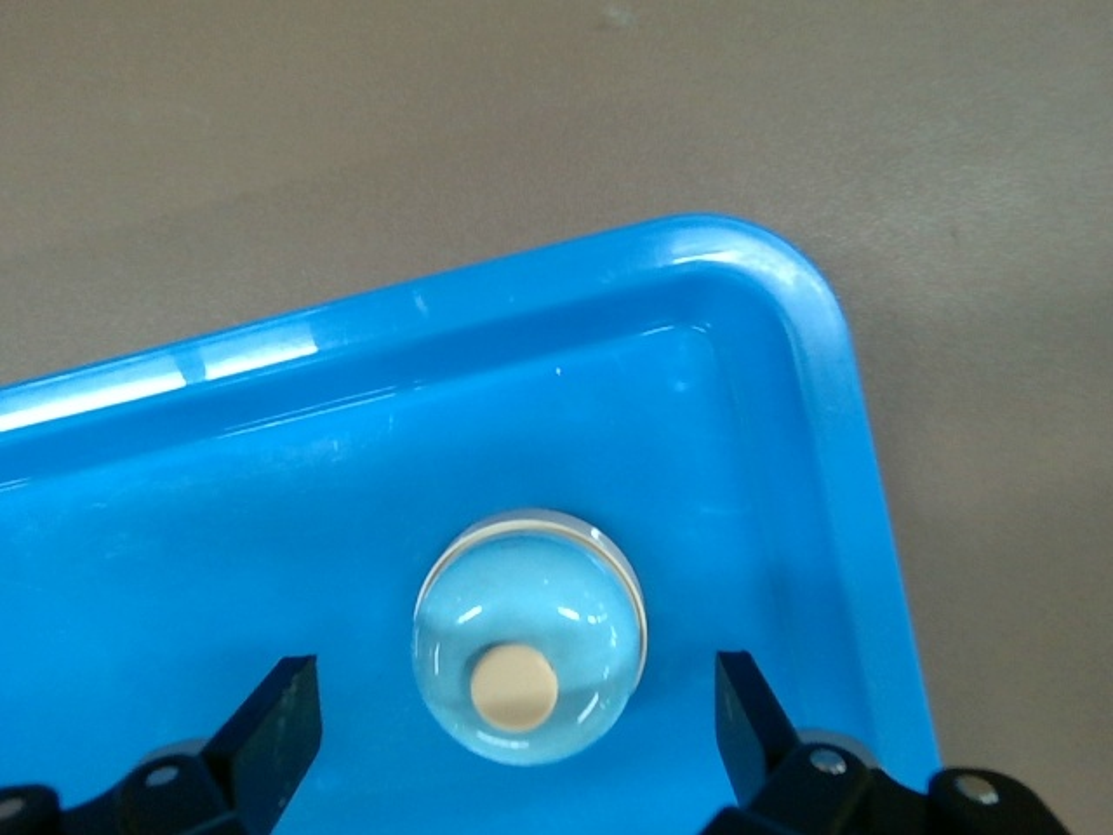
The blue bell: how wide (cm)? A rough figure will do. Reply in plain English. Side to side, the width of the blue bell is about 6 cm.
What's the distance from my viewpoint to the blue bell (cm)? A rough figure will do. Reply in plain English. Along the camera's viewing axis, the blue bell is 15 cm out.
